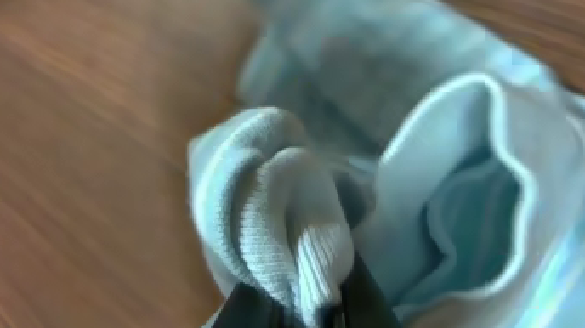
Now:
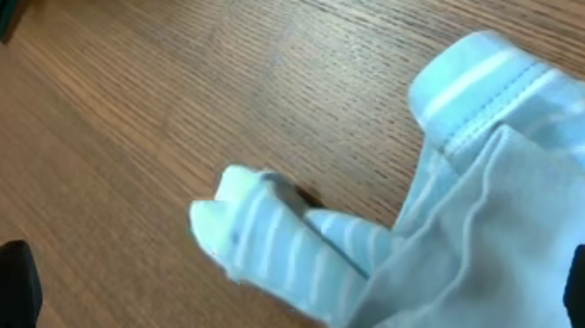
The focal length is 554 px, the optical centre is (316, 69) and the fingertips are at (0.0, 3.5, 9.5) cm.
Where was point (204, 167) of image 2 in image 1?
[121, 83]
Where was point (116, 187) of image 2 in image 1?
[62, 116]
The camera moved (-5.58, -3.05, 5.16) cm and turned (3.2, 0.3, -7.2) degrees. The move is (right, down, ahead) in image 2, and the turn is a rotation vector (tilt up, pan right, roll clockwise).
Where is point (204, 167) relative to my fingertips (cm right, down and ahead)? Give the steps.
Same point in image 1: (121, 83)
Lens distortion: small
Without the rotation = (121, 83) rotated by (-3.2, -0.3, 7.2) degrees = (115, 89)
Parallax in x = 115 - 204 = -89 px
Pixels from centre = 115 - 316 = -201 px
Depth = (focal length * move right - pixels from centre * move ahead) / parallax = (554 * (-5.58) - (-201) * 5.16) / (-89) = (-3091.32 - (-1037.16)) / (-89) = -2054.16 / (-89) = 23.1 cm
Right of the camera = (x - centre x) * depth / focal length = (204 - 316) * 23.1 / 554 = -4.7 cm
Down from the camera = (y - centre y) * depth / focal length = (167 - 69) * 23.1 / 554 = 4.1 cm
From the fingertips = (right, down, depth) - fingertips = (-4.7, 4.1, 23.1) - (0.0, 3.5, 9.5) = (-4.7, 0.6, 13.6) cm
Between the fingers? no
